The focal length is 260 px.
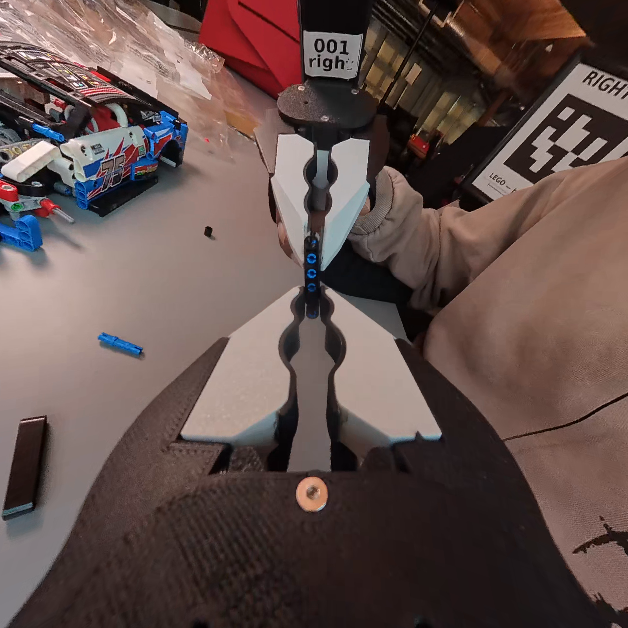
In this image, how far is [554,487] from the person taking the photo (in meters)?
0.177

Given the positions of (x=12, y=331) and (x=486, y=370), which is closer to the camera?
(x=12, y=331)

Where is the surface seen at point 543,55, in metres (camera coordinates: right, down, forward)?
(3.560, -4.007, 4.089)

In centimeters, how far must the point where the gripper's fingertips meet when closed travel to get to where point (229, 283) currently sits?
12.4

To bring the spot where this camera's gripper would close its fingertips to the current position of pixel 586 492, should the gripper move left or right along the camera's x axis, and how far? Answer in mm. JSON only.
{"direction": "right", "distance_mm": 171}

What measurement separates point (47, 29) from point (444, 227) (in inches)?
20.96

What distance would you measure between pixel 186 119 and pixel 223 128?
0.068m

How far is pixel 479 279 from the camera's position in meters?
0.305

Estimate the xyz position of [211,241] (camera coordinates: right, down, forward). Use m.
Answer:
(-0.107, -0.076, 0.275)

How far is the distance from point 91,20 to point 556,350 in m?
0.646

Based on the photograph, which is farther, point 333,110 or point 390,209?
point 390,209

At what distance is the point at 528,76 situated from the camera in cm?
429.0

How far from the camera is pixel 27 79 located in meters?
0.192

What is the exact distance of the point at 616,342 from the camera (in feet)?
0.592

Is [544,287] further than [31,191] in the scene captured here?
Yes

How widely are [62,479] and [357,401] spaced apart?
0.140 m

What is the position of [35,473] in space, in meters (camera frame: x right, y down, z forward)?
(-0.116, 0.066, 0.109)

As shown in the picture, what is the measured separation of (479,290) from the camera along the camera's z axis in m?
0.298

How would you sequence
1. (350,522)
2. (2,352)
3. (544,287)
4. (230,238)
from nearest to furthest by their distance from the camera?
1. (350,522)
2. (2,352)
3. (544,287)
4. (230,238)

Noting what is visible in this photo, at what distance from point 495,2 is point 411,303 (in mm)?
6547

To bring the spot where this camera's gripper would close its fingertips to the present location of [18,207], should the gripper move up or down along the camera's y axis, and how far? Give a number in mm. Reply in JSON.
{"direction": "up", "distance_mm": 56}

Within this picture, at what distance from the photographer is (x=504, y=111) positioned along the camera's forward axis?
15.150 ft

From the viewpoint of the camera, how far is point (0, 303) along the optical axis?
0.149 meters

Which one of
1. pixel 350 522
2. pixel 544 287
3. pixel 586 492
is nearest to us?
pixel 350 522

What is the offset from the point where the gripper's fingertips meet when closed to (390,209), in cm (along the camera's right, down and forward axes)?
(8.8, -10.6, 15.2)

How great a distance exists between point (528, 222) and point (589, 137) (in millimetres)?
468

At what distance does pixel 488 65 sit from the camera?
14.779ft
